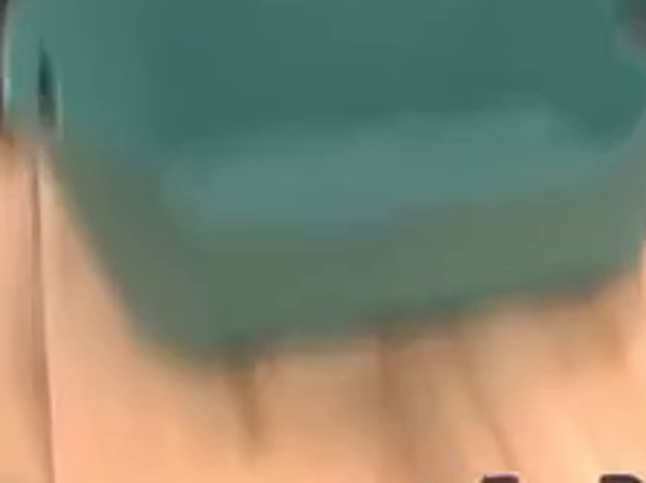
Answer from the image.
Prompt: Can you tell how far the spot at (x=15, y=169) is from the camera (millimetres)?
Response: 544 mm.

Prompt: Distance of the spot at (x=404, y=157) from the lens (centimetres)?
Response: 50 cm.

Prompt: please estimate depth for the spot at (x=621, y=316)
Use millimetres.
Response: 397 mm.

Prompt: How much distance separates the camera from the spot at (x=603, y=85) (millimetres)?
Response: 460 mm.

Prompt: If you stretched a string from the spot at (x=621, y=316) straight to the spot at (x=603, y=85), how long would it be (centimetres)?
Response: 13 cm.

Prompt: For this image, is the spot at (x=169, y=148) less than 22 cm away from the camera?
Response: No.

